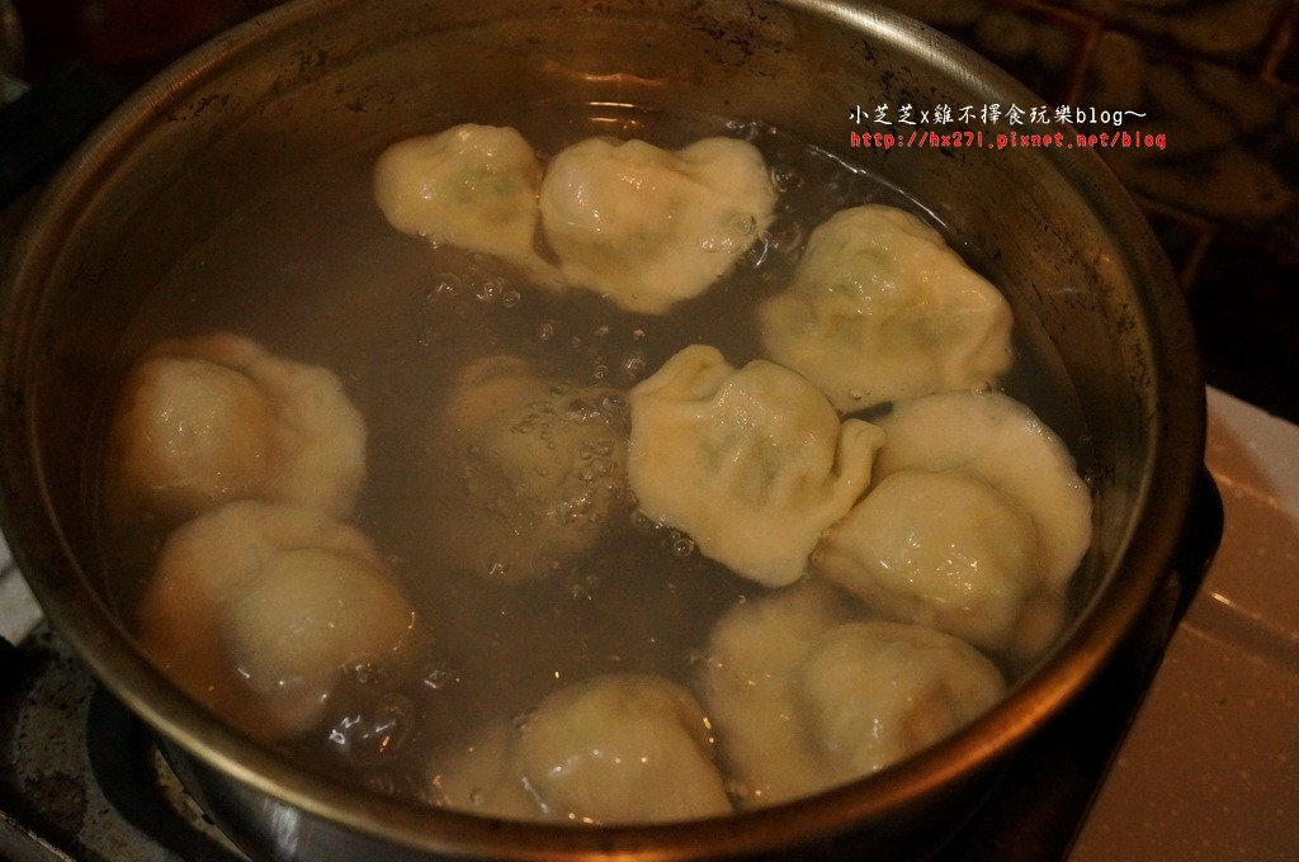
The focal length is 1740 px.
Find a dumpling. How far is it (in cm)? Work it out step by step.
Position in the image: (594, 758)
Edges: (435, 773), (711, 746)
Size in the image = √((711 − 435)² + (773 − 746)²) = 277 px
True size ≈ 6.2 cm
Depth = focal length × true size / size in the image = 1740 × 6.2 / 277 = 38.9 cm
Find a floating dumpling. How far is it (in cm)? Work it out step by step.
Position in the image: (831, 694)
Edges: (704, 699), (1004, 683)
Size in the image = √((1004 − 704)² + (699 − 683)²) = 300 px
True size ≈ 6.9 cm
Depth = focal length × true size / size in the image = 1740 × 6.9 / 300 = 40.0 cm
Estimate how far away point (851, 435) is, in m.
0.448
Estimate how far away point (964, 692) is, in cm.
39.5
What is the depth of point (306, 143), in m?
0.513
